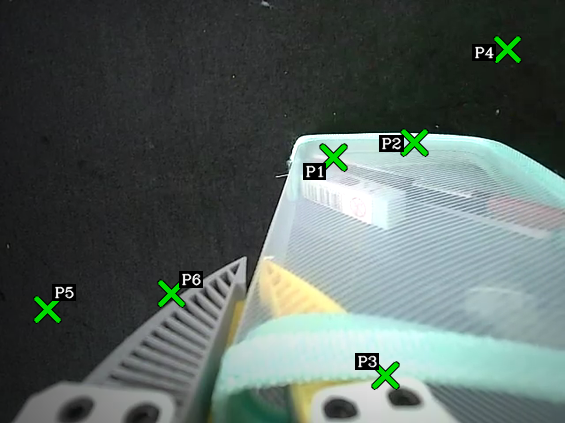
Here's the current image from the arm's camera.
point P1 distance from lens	0.234m
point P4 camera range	0.227m
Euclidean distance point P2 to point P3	0.178m
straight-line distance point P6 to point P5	0.086m
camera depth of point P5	0.270m
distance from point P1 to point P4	0.114m
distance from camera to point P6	0.263m
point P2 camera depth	0.232m
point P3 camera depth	0.080m
